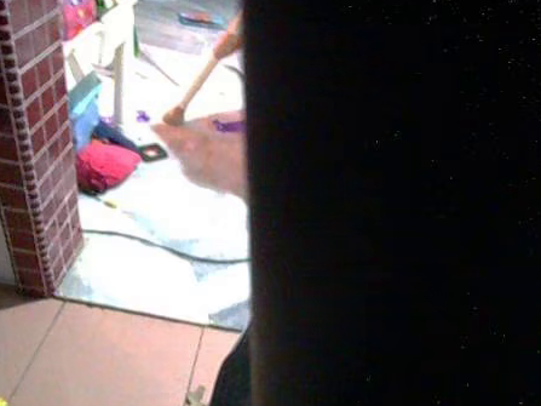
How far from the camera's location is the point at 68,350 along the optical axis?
88.1 centimetres

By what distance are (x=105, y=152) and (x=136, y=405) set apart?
0.652m

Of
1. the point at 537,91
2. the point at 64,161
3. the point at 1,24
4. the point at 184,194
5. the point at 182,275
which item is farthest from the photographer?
the point at 184,194

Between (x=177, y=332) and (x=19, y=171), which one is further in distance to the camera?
(x=177, y=332)

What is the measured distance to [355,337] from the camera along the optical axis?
0.061m

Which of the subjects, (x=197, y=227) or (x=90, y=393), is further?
(x=197, y=227)

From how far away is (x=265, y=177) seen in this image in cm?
6.1

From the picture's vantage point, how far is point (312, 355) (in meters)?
0.064

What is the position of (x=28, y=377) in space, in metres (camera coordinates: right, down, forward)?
(-0.402, 0.290, 0.834)

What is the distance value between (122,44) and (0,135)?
55.5 centimetres

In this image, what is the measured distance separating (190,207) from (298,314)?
1173 mm

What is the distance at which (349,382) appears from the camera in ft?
0.208

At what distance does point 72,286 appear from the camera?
98.4cm

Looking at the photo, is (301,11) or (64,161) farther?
(64,161)

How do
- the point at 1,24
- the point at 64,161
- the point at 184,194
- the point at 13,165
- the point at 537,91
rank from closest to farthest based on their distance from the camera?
the point at 537,91 < the point at 1,24 < the point at 13,165 < the point at 64,161 < the point at 184,194

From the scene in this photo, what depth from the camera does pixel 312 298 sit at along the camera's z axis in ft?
0.201

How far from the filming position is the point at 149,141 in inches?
55.37

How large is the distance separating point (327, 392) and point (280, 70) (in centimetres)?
4.1

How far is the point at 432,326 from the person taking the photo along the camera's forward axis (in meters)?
0.058

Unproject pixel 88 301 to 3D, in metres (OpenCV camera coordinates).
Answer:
(-0.348, 0.189, 0.964)

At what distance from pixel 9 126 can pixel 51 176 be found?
13.5 centimetres

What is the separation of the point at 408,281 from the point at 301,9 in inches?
1.30

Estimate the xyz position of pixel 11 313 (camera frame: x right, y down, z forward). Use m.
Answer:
(-0.472, 0.202, 0.923)
